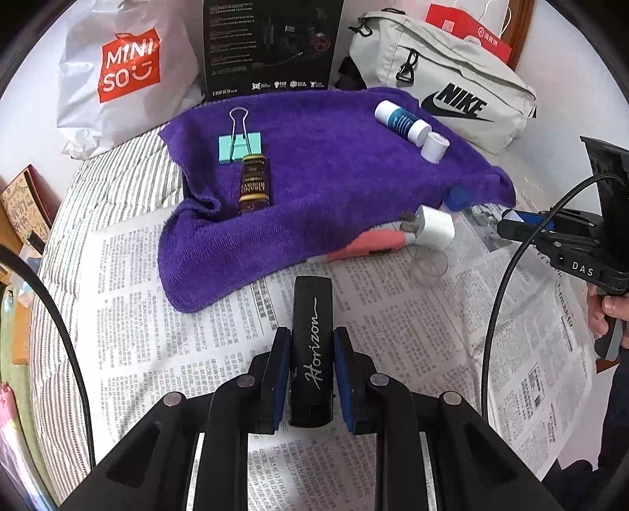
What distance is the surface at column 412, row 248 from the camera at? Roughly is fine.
7 in
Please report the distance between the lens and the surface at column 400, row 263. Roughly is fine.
7 in
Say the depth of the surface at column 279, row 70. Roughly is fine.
11 in
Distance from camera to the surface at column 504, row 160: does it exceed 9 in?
Yes
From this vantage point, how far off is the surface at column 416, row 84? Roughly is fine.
11 in
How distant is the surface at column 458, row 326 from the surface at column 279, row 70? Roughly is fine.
17 in
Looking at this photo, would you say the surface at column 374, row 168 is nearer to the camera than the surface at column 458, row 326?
No
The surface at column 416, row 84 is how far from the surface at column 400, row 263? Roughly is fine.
13 in
